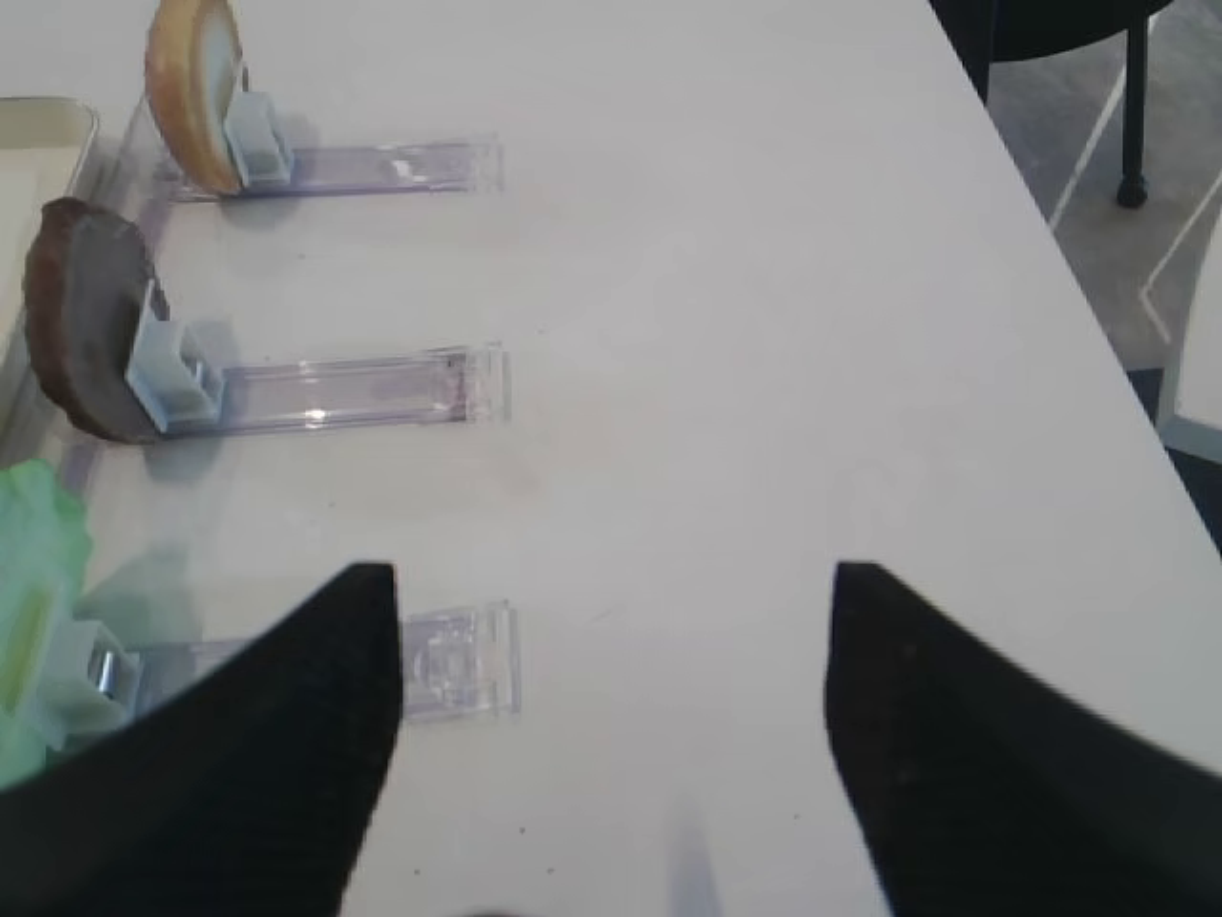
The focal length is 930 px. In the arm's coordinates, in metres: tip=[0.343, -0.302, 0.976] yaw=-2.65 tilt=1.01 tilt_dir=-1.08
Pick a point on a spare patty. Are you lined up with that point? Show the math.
Spare patty: at (84, 325)
Going straight down, the gripper lands at: (613, 907)
Gap right in the picture ≈ -0.183 m
Gap up in the picture ≈ 0.171 m
Picture right, in the arm's axes = (cos(yaw), sin(yaw)) = (cos(-2.65), sin(-2.65)) = (-0.882, -0.472)
Picture up, in the arm's axes = (-sin(yaw), cos(yaw)) = (0.472, -0.882)
Move = gap right · picture right + gap up · picture up = -0.183 · (-0.882, -0.472) + 0.171 · (0.472, -0.882) = (0.242, -0.064) m
New position = tip + move = (0.343, -0.302) + (0.242, -0.064) = (0.585, -0.366) m
Length of the move = √(0.242² + (-0.064)²) = 0.250 m
Lined up (within 0.02 m)? 0.250 ≥ 0.02, so no
